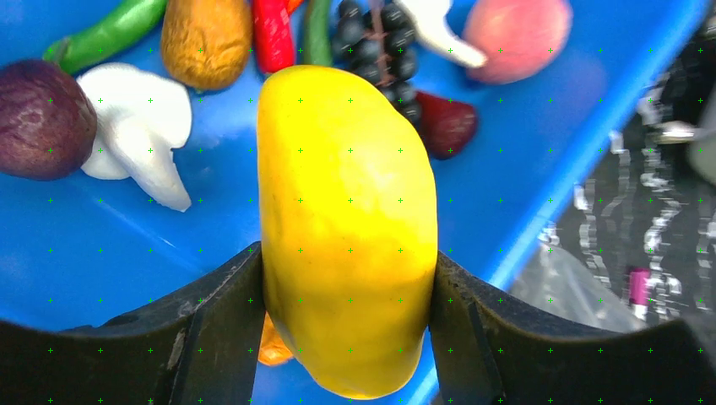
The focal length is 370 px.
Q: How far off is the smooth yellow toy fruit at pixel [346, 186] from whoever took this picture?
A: 3.8 inches
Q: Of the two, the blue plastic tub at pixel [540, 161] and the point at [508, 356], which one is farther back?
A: the blue plastic tub at pixel [540, 161]
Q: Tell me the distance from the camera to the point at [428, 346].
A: 7.9 inches
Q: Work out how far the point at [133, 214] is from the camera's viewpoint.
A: 9.9 inches
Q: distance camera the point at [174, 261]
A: 10.1 inches
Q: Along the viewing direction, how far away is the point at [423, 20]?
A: 10.8 inches
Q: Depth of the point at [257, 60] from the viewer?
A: 10.3 inches
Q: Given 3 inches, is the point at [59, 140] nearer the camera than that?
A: no
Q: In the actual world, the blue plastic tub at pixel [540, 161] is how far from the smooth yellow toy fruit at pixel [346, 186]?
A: 7.0 inches
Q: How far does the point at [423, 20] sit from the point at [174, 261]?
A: 10.0 inches
